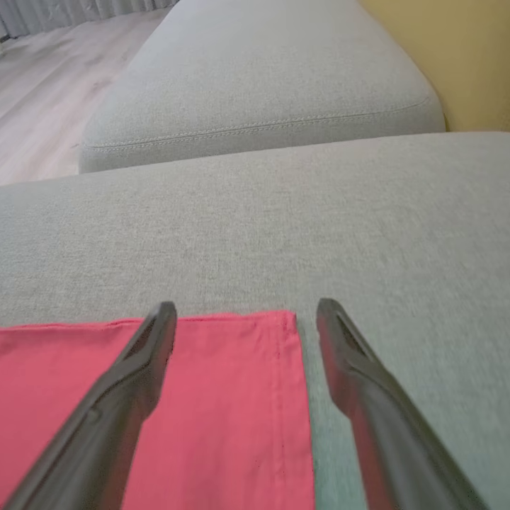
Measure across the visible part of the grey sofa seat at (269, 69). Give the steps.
Actual span ≈ 49.5 cm
Edges: (111, 88), (406, 54)
Apparent span = √((406 − 111)² + (88 − 54)²) = 297 px
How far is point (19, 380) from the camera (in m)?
0.194
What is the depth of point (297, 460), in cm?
15.2
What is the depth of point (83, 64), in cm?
209.2
